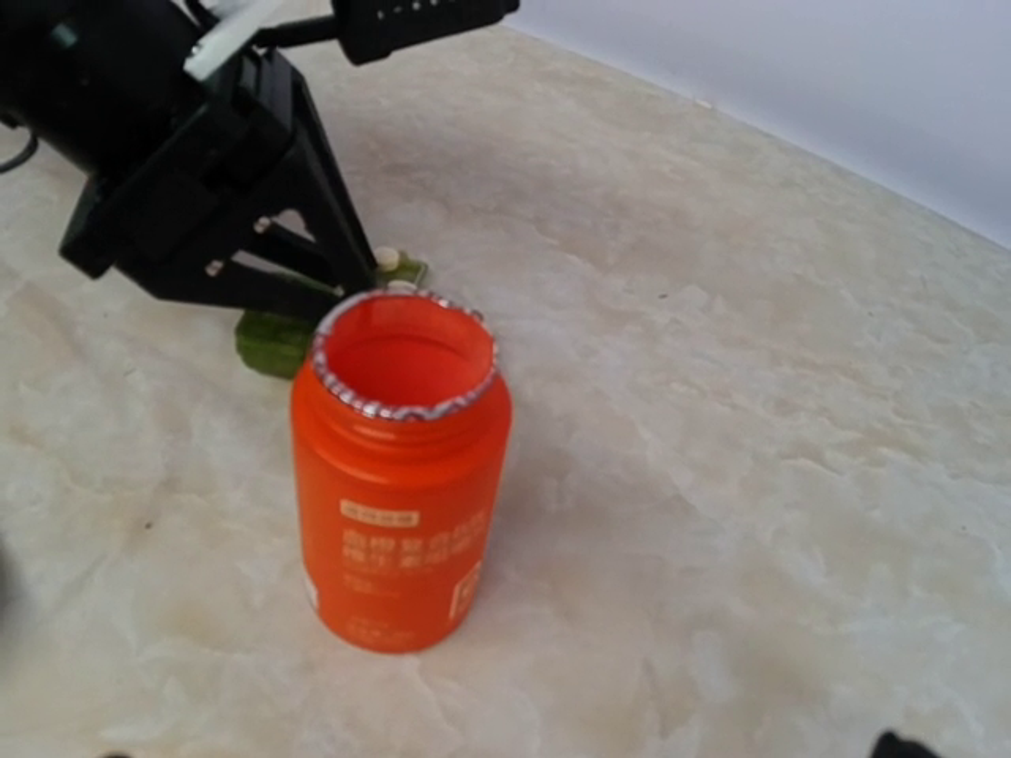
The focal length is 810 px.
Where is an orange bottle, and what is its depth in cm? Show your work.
Location: (419, 514)
Edge pixels: (296, 471), (499, 471)
Apparent span = 499 - 296 = 203 px
Actual span ≈ 4.8 cm
Depth = focal length × actual span / apparent span = 810 × 4.8 / 203 = 19.2 cm
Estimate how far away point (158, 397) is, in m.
0.289
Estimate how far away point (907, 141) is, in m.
0.494
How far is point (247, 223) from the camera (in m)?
0.226
